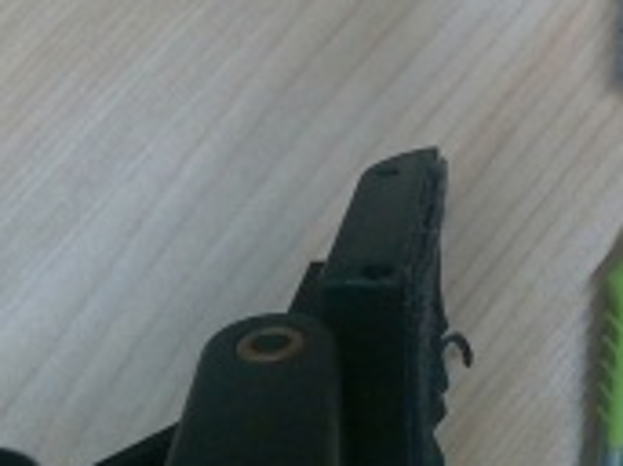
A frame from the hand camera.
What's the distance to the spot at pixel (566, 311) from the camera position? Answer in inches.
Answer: 6.5 inches
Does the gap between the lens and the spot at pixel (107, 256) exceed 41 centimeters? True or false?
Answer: false
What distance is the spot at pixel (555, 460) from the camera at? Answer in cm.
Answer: 16.2 centimeters
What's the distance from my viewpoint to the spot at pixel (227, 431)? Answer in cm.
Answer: 6.6 centimeters
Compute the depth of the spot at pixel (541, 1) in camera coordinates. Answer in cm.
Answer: 17.2 centimeters
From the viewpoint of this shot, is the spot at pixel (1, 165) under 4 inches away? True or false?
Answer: false
